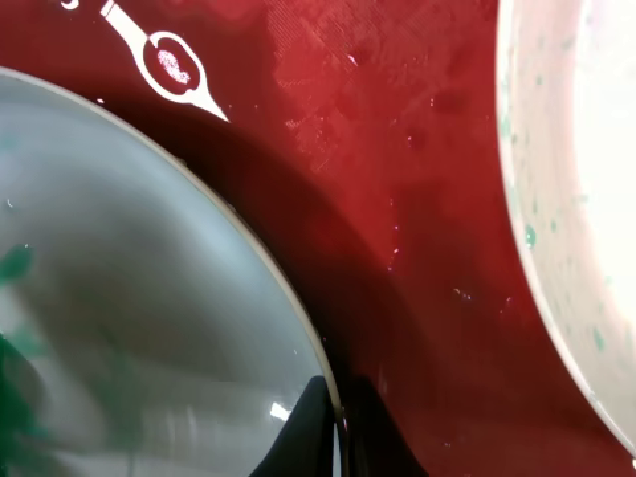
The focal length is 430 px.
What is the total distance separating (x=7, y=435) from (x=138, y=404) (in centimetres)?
4.9

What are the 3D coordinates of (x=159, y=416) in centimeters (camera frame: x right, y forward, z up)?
(-4.2, 11.6, -4.7)

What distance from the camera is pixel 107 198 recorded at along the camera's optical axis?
4.11 inches

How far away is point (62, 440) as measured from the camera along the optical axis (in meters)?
0.126

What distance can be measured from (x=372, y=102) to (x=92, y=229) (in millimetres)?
74

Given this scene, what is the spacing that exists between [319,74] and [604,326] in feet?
0.234

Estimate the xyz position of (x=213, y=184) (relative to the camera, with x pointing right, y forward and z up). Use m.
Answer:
(-0.024, 0.100, 0.012)

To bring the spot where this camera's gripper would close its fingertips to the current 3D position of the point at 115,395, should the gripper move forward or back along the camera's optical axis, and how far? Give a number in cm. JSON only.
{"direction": "forward", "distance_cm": 2.3}

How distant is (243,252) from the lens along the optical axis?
9.8 cm

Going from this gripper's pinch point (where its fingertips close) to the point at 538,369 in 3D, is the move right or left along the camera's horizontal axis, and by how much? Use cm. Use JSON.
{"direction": "right", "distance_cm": 4.1}

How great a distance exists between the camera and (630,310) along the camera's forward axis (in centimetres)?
7.2

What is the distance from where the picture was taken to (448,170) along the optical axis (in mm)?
84

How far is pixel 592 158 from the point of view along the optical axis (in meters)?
0.071

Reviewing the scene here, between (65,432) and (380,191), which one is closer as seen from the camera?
(380,191)

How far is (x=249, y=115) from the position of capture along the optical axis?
9.4 centimetres

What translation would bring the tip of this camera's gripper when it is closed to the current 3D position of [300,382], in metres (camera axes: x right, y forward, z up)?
(-0.009, 0.008, 0.000)

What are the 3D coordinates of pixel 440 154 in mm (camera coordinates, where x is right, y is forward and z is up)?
(24, 84, 17)

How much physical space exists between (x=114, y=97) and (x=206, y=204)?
0.034 m

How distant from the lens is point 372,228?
0.091 metres

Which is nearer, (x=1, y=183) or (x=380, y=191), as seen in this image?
(x=380, y=191)

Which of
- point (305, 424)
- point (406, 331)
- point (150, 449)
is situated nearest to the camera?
point (305, 424)

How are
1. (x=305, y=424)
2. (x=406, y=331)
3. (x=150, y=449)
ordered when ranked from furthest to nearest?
1. (x=150, y=449)
2. (x=406, y=331)
3. (x=305, y=424)

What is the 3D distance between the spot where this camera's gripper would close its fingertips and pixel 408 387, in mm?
16

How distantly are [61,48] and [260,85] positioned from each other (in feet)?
0.167

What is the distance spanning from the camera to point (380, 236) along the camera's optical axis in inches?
3.58
